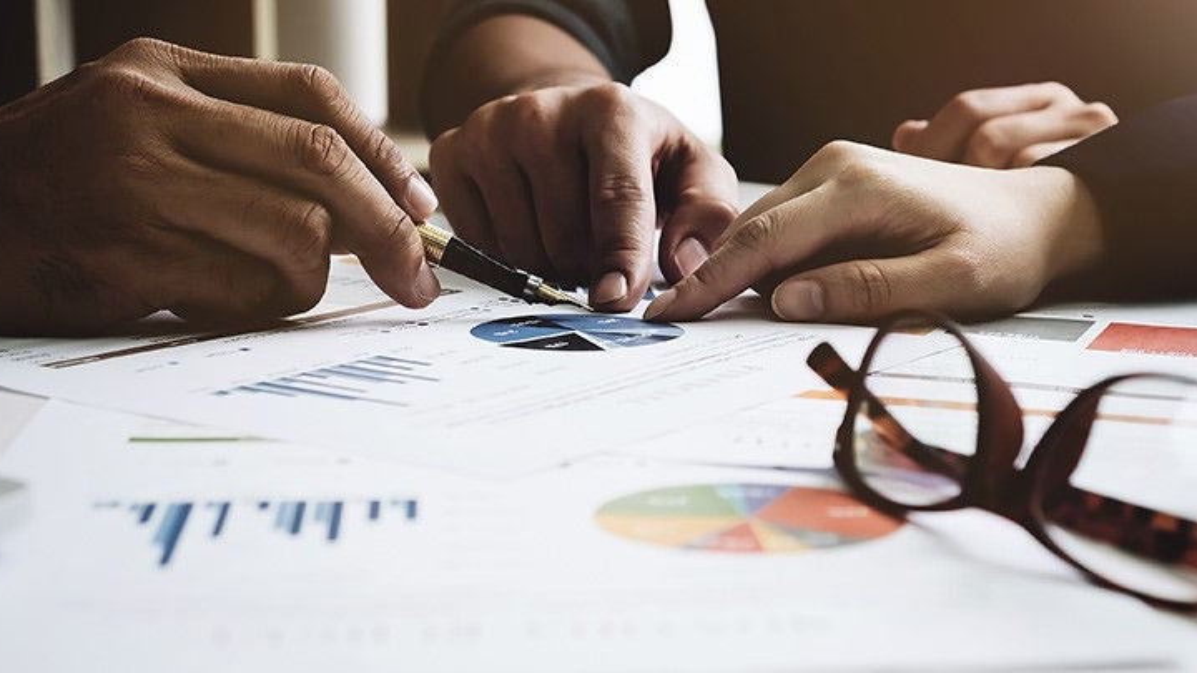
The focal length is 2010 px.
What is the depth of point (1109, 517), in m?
0.41
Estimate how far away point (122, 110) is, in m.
0.59
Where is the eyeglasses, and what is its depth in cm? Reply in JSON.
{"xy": [1088, 467], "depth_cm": 43.7}
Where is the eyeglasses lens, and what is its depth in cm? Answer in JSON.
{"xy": [1161, 479], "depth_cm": 43.8}
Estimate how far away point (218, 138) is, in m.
0.59
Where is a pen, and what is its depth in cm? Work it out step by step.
Position in the image: (489, 268)
Edges: (416, 231), (591, 309)
Size in the image = sqrt((591 - 416)^2 + (309 - 231)^2) = 192 px
Real size: about 6.3 cm
Depth = focal length * real size / size in the image = 2010 * 6.3 / 192 = 66.0 cm
